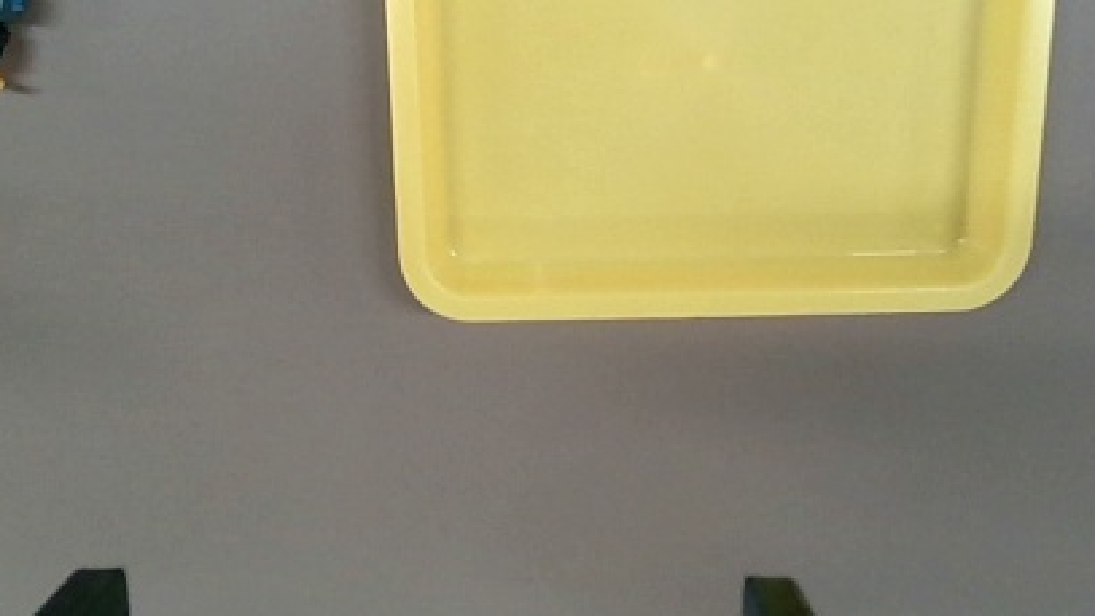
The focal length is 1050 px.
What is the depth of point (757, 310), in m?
0.558
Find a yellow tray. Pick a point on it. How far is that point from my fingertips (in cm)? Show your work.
Where the fingertips would meet: pixel (446, 598), depth: about 16.4 cm
Yellow tray: pixel (719, 39), depth: about 54.6 cm
Ahead = object depth - fingertip depth = 54.6 - 16.4 = 38.2 cm
Right of the fingertips: about 11.8 cm
Down from the fingertips: about -15.4 cm
Total distance = sqrt(ahead^2 + right^2 + down^2) = sqrt(38.2^2 + 11.8^2 + (-15.4)^2) = 42.8 cm
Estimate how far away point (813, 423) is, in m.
0.596
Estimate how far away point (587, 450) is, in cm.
60.1
